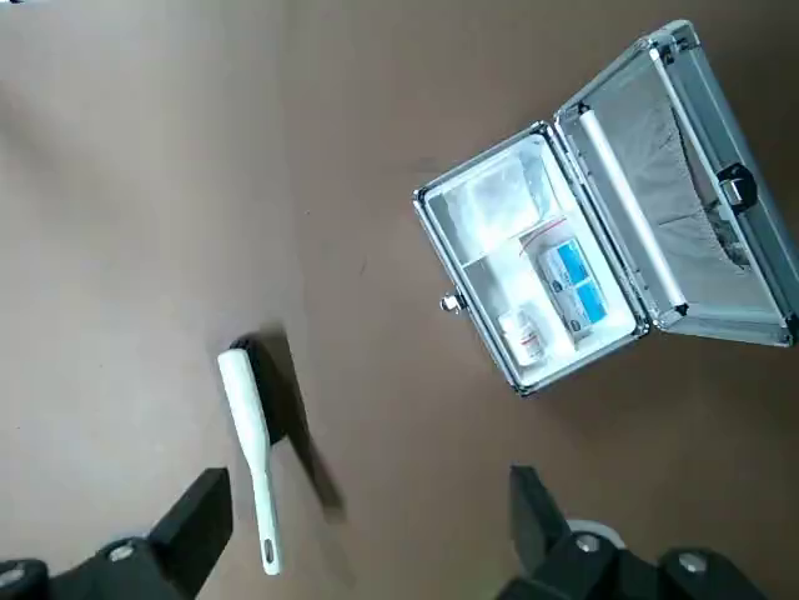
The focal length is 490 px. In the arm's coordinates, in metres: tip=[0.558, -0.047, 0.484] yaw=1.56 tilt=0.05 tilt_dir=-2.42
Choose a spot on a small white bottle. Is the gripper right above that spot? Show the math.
Small white bottle: at (519, 330)
Going straight down, the gripper lands at: (408, 315)
Offset right in the image: about 0.123 m
Offset up in the image: about -0.006 m
Image right, in the arm's axes = (cos(yaw), sin(yaw)) = (cos(1.56), sin(1.56)) = (0.011, 1.000)
Image up, in the arm's axes = (-sin(yaw), cos(yaw)) = (-1.000, 0.011)
Move = offset right * image right + offset up * image up = 0.123 * (0.011, 1.000) + (-0.006) * (-1.000, 0.011) = (0.007, 0.123) m
Target = tip + move = (0.558, -0.047) + (0.007, 0.123) = (0.565, 0.076) m
Length of the move = sqrt(0.007^2 + 0.123^2) = 0.123 m
Lined up (within 0.02 m)? 0.123 >= 0.02, so no
